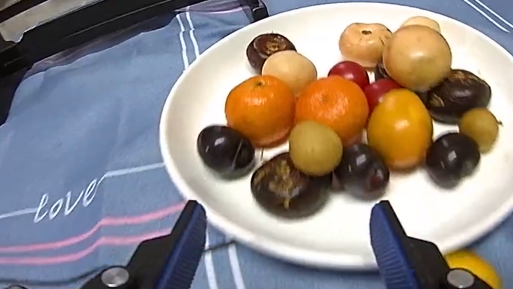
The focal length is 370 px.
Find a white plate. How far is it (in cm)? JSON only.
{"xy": [456, 217], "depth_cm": 17.4}
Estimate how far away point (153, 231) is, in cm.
19.5
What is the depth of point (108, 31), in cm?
40.1
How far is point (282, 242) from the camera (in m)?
0.168
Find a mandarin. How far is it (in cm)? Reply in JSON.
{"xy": [261, 104], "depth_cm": 21.9}
